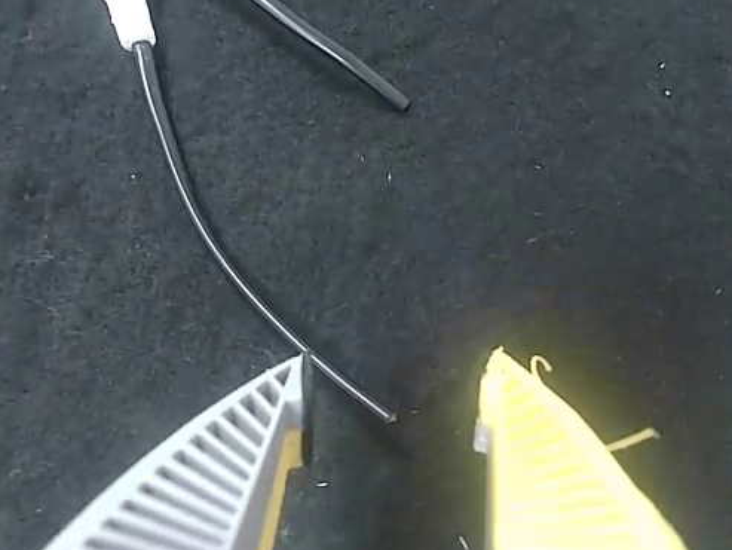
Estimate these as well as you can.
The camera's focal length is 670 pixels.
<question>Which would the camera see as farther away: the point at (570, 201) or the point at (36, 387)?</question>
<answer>the point at (570, 201)</answer>
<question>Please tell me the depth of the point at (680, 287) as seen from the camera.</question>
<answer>18.8 cm</answer>
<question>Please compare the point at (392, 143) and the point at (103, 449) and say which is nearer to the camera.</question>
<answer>the point at (103, 449)</answer>
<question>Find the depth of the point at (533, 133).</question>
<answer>19.9 cm</answer>
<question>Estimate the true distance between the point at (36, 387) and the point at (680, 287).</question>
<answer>16.8 cm</answer>
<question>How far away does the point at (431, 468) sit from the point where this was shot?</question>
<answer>16.3 cm</answer>
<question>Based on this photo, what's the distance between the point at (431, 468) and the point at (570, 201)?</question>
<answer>8.6 cm</answer>
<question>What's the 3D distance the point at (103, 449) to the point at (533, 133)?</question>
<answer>14.3 cm</answer>
